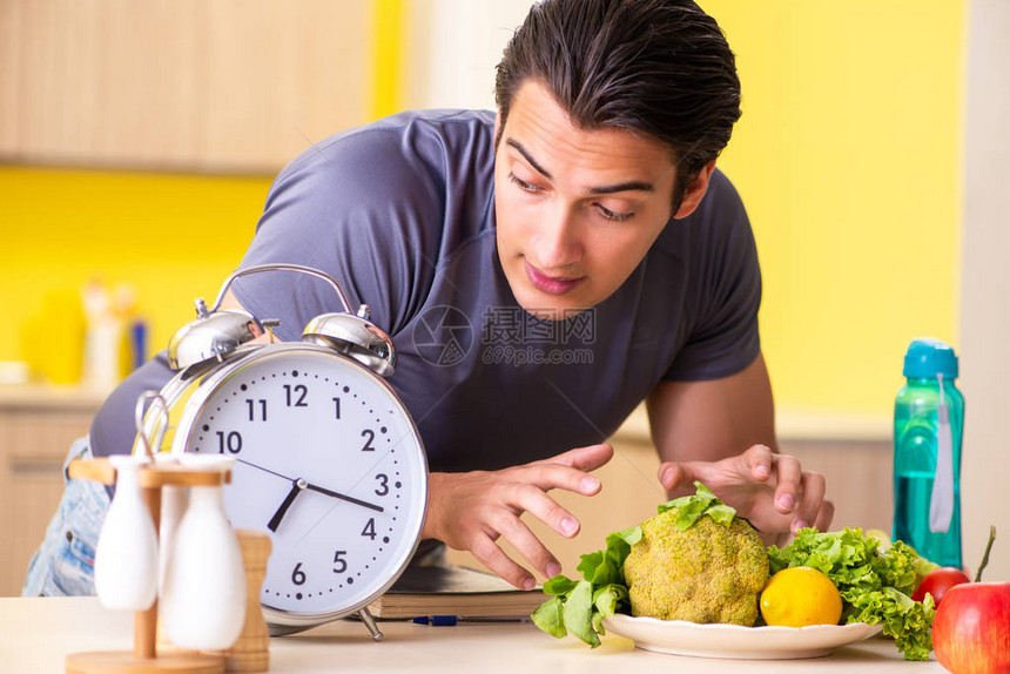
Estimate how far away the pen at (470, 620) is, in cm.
183.2
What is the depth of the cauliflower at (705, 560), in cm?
172.0
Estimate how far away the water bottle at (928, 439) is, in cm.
207.2
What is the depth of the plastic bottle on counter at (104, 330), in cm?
457.6
